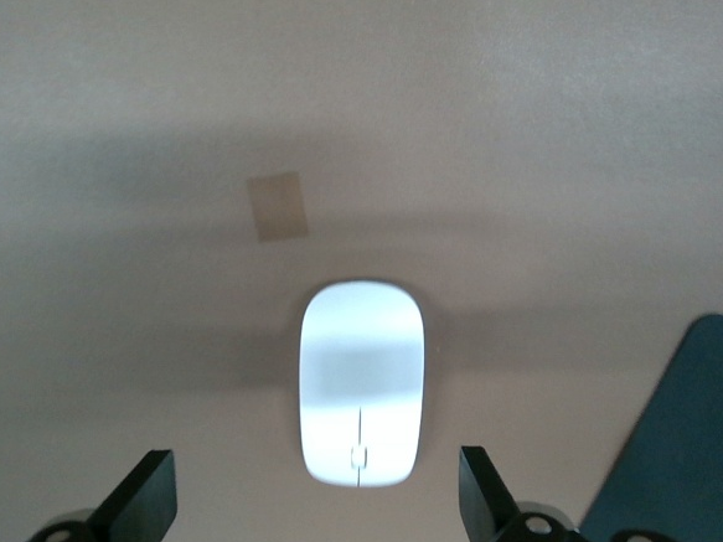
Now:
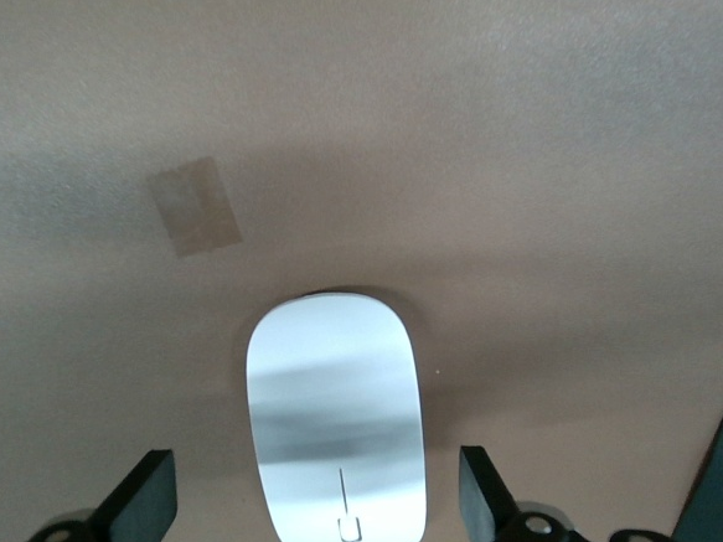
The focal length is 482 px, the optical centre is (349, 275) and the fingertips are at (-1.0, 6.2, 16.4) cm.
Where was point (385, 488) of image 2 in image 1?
[390, 426]
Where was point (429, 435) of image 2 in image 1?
[427, 395]
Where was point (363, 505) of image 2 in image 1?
[373, 437]
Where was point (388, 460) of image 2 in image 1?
[395, 407]
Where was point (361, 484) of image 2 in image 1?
[374, 421]
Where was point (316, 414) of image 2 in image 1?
[348, 370]
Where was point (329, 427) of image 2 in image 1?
[356, 378]
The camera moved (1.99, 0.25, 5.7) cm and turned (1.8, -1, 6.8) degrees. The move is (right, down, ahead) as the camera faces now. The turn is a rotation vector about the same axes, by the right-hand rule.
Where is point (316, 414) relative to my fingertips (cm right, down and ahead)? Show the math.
Same point in image 1: (348, 370)
Lens distortion: small
Without the rotation = (348, 370) rotated by (-1.8, 1, -6.8) degrees = (369, 385)
Shift in x = 369 - 316 = 53 px
Pixels from centre = 369 - 349 = 20 px
Depth = (focal length · move right - pixels from centre · move ahead) / shift = (482 · 1.99 - 20 · 5.7) / 53 = (959.18 - 114) / 53 = 845.18 / 53 = 15.9 cm
Right of the camera = (x - centre x) · depth / focal length = (316 - 349) · 15.9 / 482 = -1.1 cm
Down from the camera = (y - centre y) · depth / focal length = (414 - 275) · 15.9 / 482 = 4.6 cm
Offset = (right, down, depth) - fingertips = (-1.1, 4.6, 15.9) - (-1.0, 6.2, 16.4) = (-0.1, -1.6, -0.5) cm
Is that point where the fingertips would close? maybe
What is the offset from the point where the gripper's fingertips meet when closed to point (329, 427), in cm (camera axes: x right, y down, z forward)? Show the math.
Same point in image 1: (356, 378)
Lens distortion: small
Without the rotation = (356, 378) rotated by (-1.8, 1, -6.8) degrees = (378, 392)
Shift in x = 378 - 329 = 49 px
Pixels from centre = 378 - 349 = 29 px
Depth = (focal length · move right - pixels from centre · move ahead) / shift = (482 · 1.99 - 29 · 5.7) / 49 = (959.18 - 165.3) / 49 = 793.88 / 49 = 16.2 cm
Right of the camera = (x - centre x) · depth / focal length = (329 - 349) · 16.2 / 482 = -0.7 cm
Down from the camera = (y - centre y) · depth / focal length = (427 - 275) · 16.2 / 482 = 5.1 cm
Offset = (right, down, depth) - fingertips = (-0.7, 5.1, 16.2) - (-1.0, 6.2, 16.4) = (0.3, -1.1, -0.2) cm
Is that point where the fingertips would close? maybe
